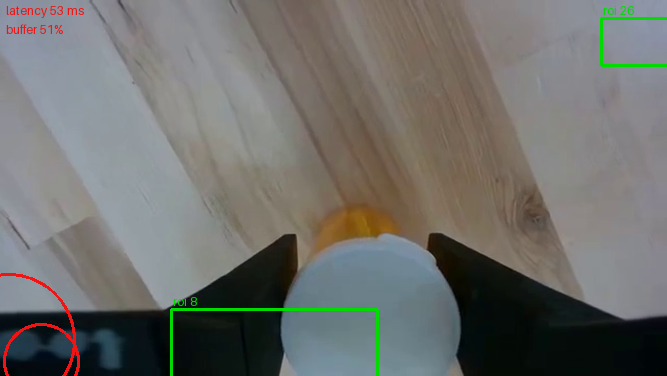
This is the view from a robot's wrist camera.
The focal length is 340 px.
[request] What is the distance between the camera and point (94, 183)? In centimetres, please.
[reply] 14.7 centimeters
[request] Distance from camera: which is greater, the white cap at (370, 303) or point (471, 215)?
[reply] Point (471, 215)
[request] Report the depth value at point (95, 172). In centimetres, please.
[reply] 14.6 centimeters
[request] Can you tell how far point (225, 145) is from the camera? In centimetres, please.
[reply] 14.3 centimeters
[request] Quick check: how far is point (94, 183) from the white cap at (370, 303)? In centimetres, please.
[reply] 13.5 centimeters
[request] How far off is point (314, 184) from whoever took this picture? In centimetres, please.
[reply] 14.5 centimeters
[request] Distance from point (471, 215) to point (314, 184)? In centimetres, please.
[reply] 6.9 centimeters
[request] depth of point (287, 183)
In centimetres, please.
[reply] 14.5 centimeters
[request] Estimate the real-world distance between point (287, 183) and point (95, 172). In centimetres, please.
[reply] 8.4 centimeters
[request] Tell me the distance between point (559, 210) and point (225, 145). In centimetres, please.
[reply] 14.6 centimeters
